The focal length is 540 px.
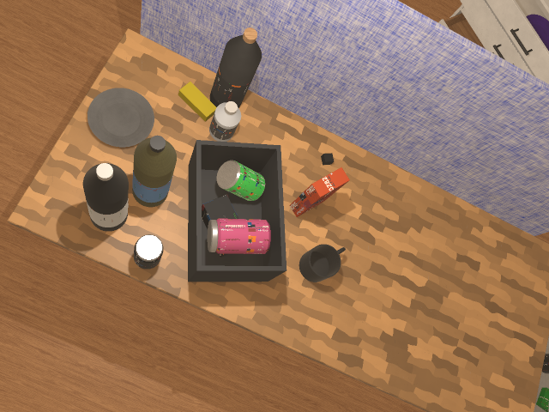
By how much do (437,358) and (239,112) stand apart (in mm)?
820

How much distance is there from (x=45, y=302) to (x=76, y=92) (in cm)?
78.4

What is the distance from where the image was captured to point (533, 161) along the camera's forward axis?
4.803ft

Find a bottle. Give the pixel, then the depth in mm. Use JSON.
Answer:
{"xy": [225, 121], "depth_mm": 1326}

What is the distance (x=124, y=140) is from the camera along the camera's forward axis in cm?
134.7

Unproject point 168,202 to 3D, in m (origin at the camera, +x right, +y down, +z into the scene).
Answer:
(-0.265, -0.010, 1.344)

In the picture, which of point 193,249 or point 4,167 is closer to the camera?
point 193,249

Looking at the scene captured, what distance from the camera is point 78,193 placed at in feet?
4.239

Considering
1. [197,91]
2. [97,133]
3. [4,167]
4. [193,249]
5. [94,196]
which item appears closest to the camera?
[94,196]

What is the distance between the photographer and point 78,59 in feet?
6.758

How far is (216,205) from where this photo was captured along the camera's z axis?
129.5 centimetres

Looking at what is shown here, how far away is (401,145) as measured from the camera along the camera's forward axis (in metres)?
1.639

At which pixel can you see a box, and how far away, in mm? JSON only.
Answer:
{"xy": [197, 101], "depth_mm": 1407}

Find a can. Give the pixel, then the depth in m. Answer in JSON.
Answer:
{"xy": [240, 180], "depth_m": 1.286}

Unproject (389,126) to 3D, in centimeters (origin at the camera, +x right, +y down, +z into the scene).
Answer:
(33.8, -23.2, 157.3)

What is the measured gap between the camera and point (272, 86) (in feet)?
5.314

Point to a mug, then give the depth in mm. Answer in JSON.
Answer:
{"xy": [321, 263], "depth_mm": 1401}

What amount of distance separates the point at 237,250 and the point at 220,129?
1.081 feet

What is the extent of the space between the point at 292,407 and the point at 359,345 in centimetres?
66.7

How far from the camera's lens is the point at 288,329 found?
133.5cm

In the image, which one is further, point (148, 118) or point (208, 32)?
point (208, 32)
